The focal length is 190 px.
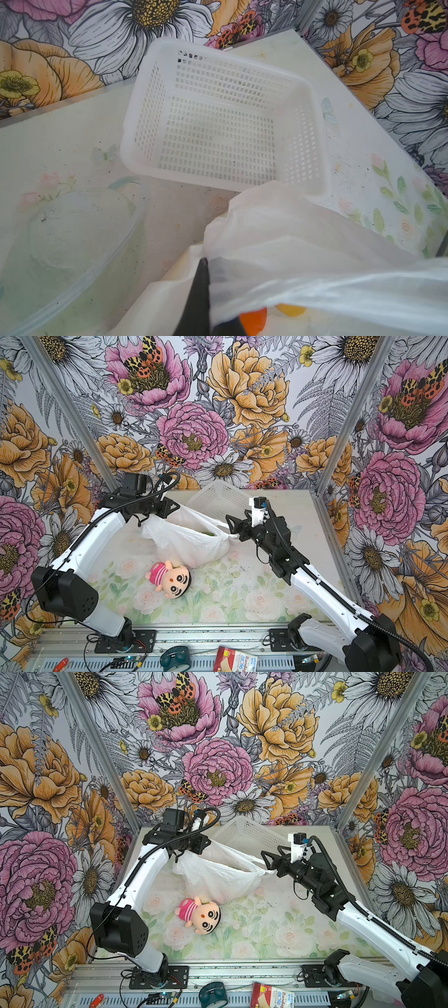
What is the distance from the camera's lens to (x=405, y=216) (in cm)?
51.2

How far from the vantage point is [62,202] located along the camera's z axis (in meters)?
0.303

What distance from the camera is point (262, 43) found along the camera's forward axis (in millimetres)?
594

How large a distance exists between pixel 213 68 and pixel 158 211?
0.295 m

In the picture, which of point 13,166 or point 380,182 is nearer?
point 13,166

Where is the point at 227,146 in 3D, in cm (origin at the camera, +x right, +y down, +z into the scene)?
(0.6, -4.6, 42.4)

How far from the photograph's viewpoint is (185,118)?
0.418 meters

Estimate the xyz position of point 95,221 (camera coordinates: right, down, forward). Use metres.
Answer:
(-0.218, 0.085, 0.308)

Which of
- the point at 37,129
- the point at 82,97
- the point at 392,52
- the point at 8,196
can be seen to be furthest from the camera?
the point at 392,52

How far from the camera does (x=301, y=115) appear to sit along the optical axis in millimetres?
426

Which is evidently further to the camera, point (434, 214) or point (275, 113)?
point (434, 214)

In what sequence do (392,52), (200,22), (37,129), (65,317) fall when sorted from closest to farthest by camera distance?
(65,317), (37,129), (200,22), (392,52)

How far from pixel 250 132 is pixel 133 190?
0.934ft

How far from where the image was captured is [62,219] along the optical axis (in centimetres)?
29.5

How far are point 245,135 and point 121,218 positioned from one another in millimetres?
304

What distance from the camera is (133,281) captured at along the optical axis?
0.977 feet

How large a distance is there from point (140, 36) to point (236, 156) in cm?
31.1

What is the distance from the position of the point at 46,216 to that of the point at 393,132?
95.2cm

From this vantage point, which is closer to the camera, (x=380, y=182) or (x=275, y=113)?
(x=275, y=113)

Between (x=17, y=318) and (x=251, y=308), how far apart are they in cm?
37.0

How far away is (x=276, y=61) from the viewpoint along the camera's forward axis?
583mm

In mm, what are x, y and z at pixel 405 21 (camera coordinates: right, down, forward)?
(486, -366, 531)

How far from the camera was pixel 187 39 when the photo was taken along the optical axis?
452mm
